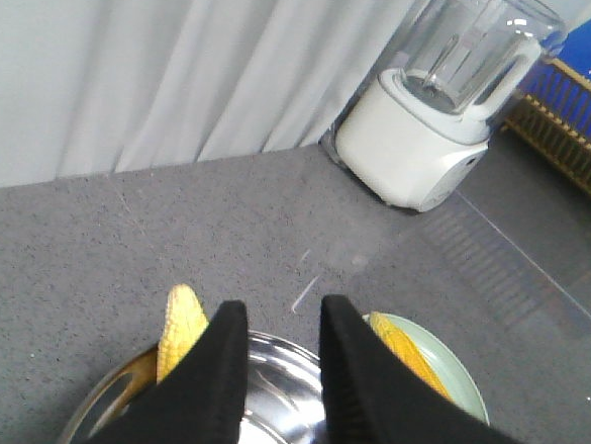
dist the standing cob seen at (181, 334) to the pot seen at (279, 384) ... 12 cm
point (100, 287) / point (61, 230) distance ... 9 cm
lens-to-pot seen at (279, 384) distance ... 40 cm
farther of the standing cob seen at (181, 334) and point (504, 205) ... Point (504, 205)
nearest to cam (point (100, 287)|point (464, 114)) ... Point (100, 287)
